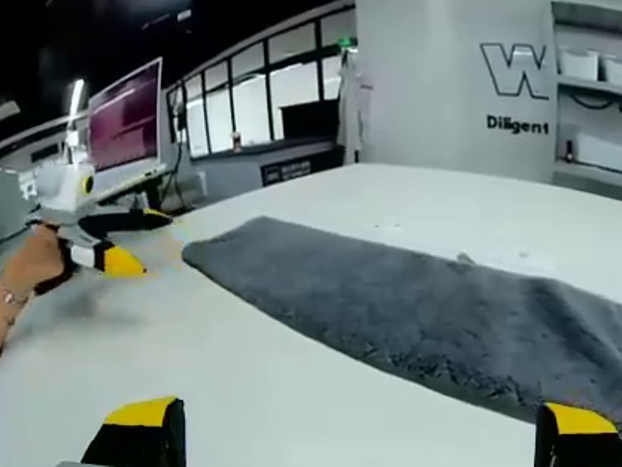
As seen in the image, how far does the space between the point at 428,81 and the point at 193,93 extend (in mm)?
4893

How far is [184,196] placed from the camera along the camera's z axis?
2.583 meters

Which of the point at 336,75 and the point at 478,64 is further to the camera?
the point at 336,75

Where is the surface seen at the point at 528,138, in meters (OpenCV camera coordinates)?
(1.649, -0.796, 1.946)

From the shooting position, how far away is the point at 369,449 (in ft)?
0.484

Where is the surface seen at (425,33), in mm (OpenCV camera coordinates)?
(878, -1699, 2118)

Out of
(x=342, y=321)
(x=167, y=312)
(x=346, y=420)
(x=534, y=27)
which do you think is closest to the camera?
(x=346, y=420)

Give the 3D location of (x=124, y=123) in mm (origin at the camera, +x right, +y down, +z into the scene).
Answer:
(-442, -264, 614)

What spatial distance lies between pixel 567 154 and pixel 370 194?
182.5 cm

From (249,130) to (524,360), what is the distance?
5.031m

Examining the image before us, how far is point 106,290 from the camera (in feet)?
1.294

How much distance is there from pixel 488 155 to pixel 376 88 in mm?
1117

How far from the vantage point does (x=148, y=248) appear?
21.37 inches

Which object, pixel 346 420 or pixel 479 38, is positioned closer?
pixel 346 420

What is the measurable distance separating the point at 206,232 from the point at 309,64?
3760 mm

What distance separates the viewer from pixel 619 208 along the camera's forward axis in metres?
0.509

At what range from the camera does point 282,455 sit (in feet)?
0.494

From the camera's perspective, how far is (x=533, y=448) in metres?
0.116

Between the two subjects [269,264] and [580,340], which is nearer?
[580,340]

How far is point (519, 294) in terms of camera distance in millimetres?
253

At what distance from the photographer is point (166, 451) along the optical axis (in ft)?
0.225

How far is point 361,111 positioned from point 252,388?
8.741 feet

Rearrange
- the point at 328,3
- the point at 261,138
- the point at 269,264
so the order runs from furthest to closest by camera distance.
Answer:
the point at 261,138
the point at 328,3
the point at 269,264
